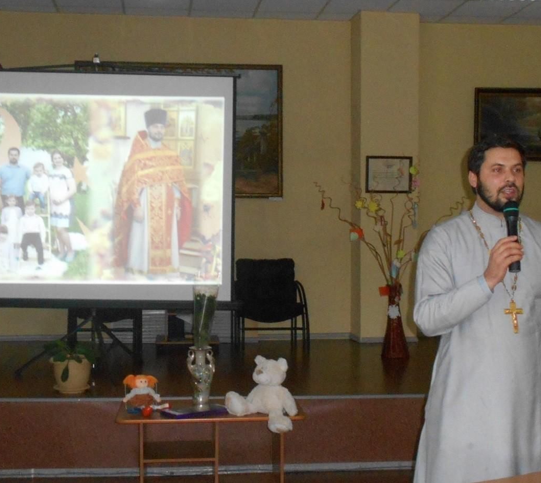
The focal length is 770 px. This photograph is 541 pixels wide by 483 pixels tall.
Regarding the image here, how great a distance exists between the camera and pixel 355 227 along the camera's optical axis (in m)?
5.96

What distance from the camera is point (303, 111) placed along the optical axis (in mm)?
6847

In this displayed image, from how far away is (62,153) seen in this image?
4.43 metres

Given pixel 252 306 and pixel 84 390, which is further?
pixel 252 306

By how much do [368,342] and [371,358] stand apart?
40.8 inches

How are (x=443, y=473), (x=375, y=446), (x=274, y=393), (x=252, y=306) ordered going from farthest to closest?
(x=252, y=306) > (x=375, y=446) > (x=274, y=393) > (x=443, y=473)

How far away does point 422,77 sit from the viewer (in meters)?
6.94

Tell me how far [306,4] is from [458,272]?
15.1 feet

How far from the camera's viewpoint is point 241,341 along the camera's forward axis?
595cm

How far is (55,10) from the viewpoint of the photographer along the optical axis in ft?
21.1

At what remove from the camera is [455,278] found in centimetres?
221

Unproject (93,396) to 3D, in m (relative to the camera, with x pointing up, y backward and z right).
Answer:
(-0.80, -3.95, -0.91)

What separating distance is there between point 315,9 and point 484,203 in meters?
4.65

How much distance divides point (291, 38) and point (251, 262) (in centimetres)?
204

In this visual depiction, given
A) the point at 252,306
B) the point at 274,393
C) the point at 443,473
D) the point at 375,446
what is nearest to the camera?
the point at 443,473

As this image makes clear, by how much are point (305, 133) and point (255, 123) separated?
455mm

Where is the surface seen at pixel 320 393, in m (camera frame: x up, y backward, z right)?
(-0.81, -4.07, 0.26)

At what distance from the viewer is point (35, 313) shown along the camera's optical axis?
21.4 ft

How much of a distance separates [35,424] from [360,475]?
167 centimetres

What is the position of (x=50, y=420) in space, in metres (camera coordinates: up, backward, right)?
(-0.91, -3.88, -1.12)

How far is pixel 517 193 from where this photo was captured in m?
2.12

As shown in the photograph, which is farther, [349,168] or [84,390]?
[349,168]

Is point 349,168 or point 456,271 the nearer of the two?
point 456,271
